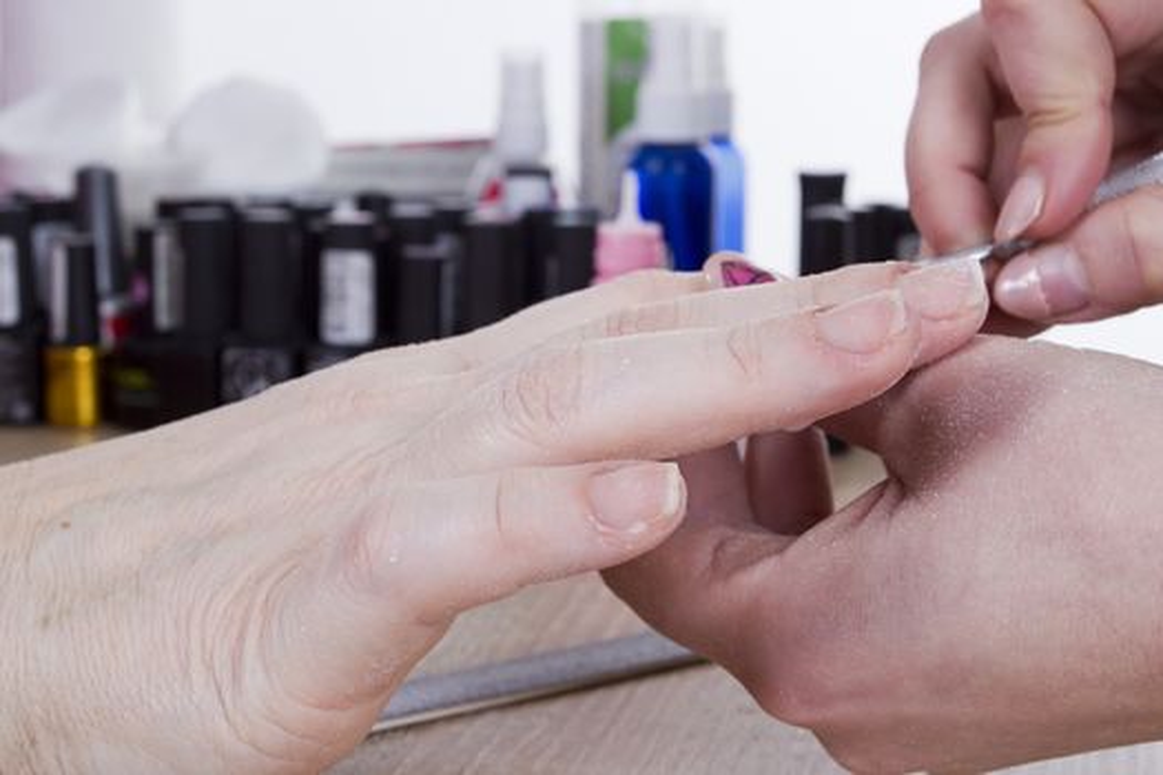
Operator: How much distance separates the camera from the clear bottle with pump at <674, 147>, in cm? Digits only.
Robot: 118.6
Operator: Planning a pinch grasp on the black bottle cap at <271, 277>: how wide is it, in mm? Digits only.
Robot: 24
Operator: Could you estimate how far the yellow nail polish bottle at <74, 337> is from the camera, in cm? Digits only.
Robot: 116.2
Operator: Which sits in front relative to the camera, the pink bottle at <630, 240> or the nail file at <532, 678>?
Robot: nail file
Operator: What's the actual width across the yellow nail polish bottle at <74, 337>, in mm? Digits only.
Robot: 20
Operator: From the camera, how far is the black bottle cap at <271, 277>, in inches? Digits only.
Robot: 44.6
